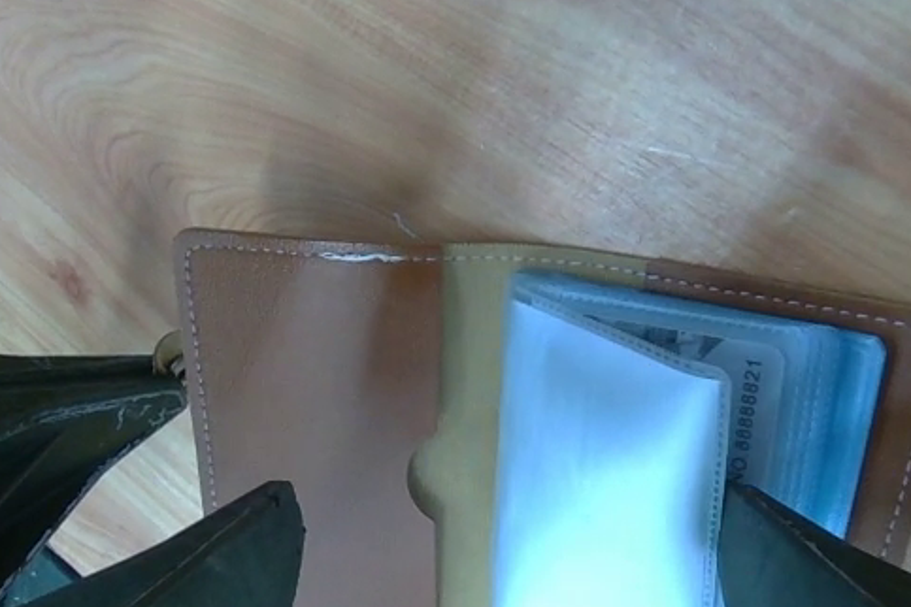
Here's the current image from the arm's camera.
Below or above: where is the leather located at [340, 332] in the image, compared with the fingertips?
Above
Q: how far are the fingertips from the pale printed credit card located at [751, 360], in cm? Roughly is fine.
6 centimeters
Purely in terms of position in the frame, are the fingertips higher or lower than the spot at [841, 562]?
Higher
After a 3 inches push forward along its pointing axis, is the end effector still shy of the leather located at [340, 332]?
Nope
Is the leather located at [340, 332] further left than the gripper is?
Yep
